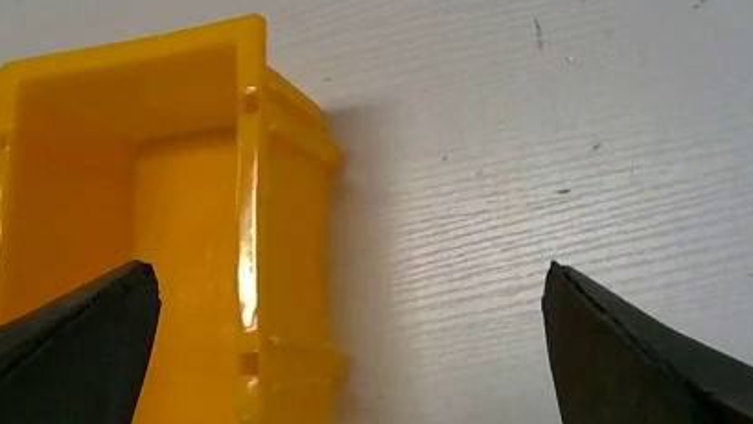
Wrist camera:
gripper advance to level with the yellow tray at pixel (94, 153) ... 14 cm
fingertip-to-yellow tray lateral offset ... left by 12 cm
